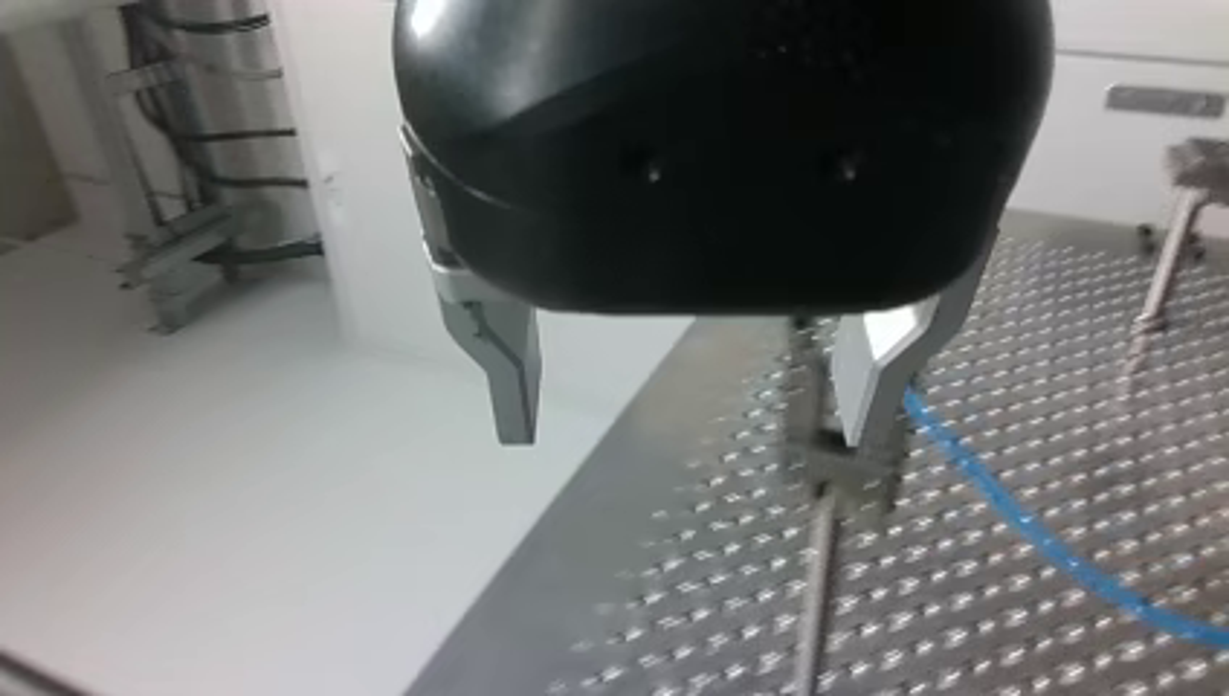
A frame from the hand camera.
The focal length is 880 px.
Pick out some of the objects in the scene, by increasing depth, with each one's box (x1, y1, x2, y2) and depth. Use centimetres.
grey metal bracket: [783, 325, 904, 525], 22.5 cm
metal rod stand: [794, 490, 841, 696], 27.1 cm
metal rod stand: [1122, 188, 1209, 380], 47.8 cm
metal clamp stand: [61, 20, 241, 334], 180.4 cm
grey metal bracket: [119, 206, 241, 287], 187.7 cm

